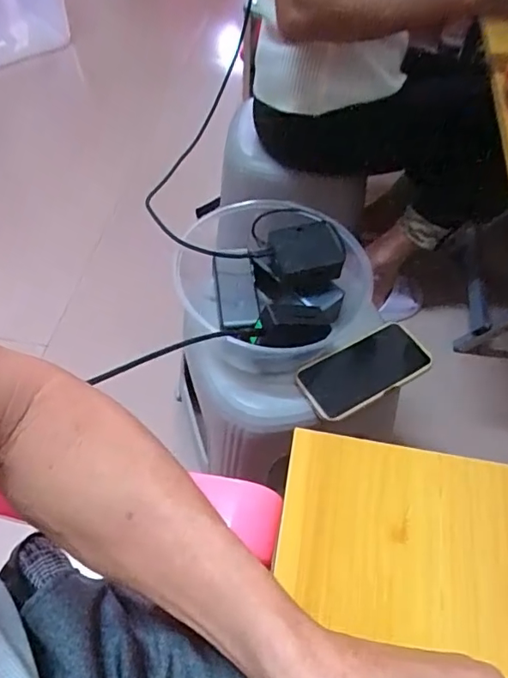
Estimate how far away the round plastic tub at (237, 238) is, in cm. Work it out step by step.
Opposite edges: (172, 266), (372, 275)
Actual span parallel to the image plane ≈ 25.4 cm
Apparent span = sqrt((372 - 172)^2 + (275 - 266)^2) = 200 px
Focal length ≈ 520 px
Depth = focal length * actual span / apparent span = 520 * 25.4 / 200 = 66.0 cm
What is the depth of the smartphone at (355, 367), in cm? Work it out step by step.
Opposite edges: (309, 402), (417, 341)
Actual span parallel to the image plane ≈ 15.2 cm
Apparent span = sqrt((417 - 309)^2 + (402 - 341)^2) = 124 px
Depth = focal length * actual span / apparent span = 520 * 15.2 / 124 = 63.7 cm
